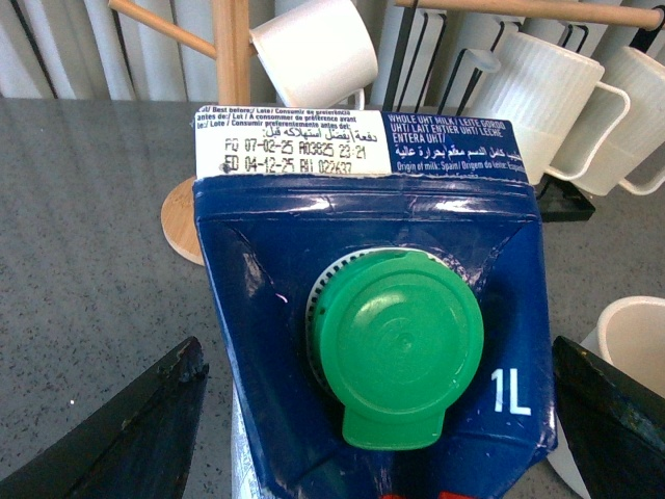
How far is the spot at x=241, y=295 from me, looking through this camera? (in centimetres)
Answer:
6.7
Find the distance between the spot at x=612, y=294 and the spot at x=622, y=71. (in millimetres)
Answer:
180
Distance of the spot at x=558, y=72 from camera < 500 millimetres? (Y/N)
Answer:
Y.
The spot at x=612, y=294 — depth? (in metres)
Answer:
0.354
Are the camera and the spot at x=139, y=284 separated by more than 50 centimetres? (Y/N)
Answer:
N.
